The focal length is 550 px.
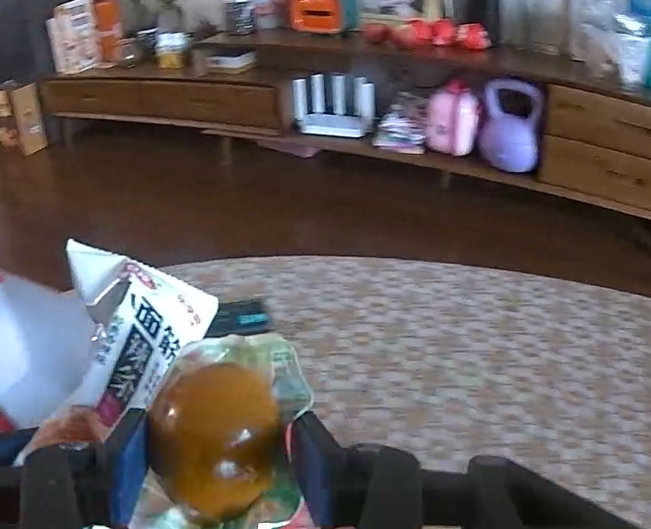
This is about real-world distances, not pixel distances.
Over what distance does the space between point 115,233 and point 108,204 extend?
0.20 m

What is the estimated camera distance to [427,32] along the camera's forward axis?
1571 mm

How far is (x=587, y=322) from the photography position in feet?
1.66

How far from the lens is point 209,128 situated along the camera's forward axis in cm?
193.0

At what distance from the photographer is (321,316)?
512 millimetres

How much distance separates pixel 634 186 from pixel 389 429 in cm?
134.4

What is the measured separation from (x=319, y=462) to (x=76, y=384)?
0.35m

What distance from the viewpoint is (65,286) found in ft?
4.75

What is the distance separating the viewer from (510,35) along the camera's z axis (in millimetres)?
1670

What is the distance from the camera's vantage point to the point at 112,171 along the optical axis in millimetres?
2040

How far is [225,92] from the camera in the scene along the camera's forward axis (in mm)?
1819

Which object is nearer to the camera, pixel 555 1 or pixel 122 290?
pixel 122 290

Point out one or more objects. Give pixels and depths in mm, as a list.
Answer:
- sealed brown egg pack (217, 442): 121 mm

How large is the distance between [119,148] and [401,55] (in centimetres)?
129.3

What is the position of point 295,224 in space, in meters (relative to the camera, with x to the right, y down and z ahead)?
(-0.087, -0.118, 1.670)

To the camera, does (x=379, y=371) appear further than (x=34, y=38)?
No

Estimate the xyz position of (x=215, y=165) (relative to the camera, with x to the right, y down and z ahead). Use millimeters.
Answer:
(-399, -366, 2014)

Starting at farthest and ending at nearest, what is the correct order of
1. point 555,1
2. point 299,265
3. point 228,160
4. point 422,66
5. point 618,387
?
1. point 228,160
2. point 422,66
3. point 555,1
4. point 299,265
5. point 618,387
